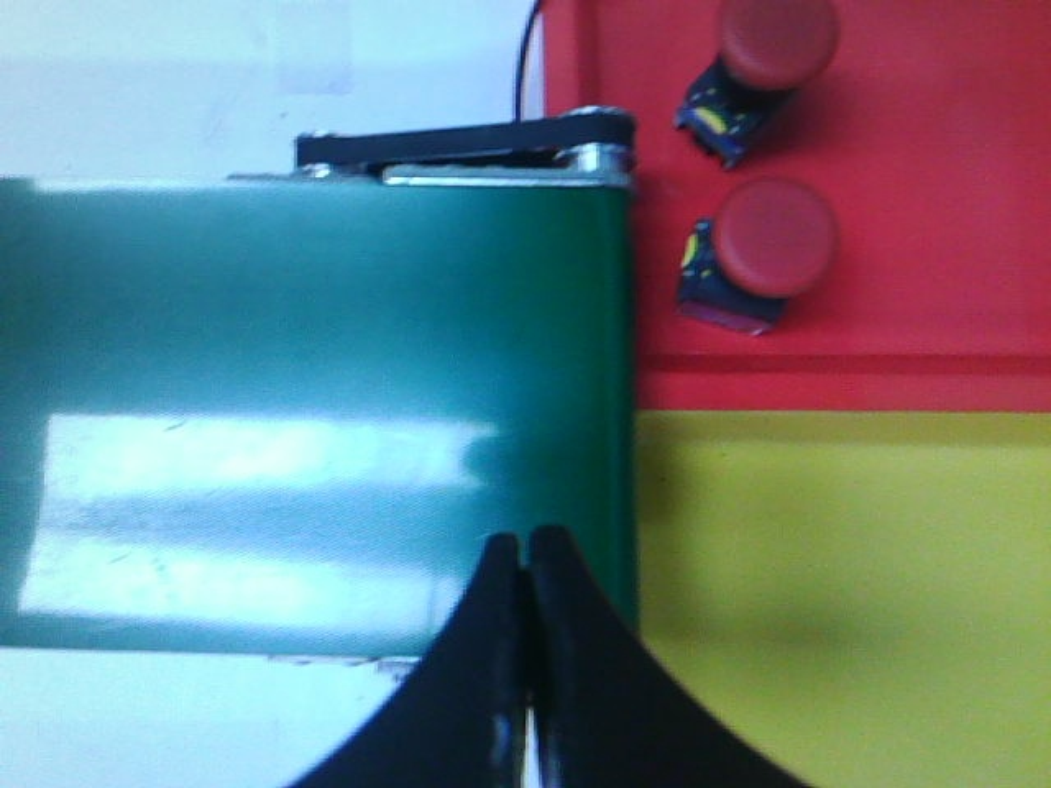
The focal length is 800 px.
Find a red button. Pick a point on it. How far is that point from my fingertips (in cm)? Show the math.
Where the fingertips would meet: at (535, 595), depth ≈ 11.7 cm
Red button: at (775, 233), depth ≈ 24.7 cm
Forward = object depth − fingertip depth = 24.7 − 11.7 = 13.0 cm
Right of the fingertips ≈ 7.4 cm
Down from the fingertips ≈ -7.6 cm
Total distance = √(forward² + right² + down²) = √(13.0² + 7.4² + (-7.6)²) = 16.8 cm
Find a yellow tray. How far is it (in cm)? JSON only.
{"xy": [848, 565], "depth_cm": 31.1}
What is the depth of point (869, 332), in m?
0.32
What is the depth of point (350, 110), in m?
0.33
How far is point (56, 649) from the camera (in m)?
0.25
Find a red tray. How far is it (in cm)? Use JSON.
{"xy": [922, 132], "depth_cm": 33.4}
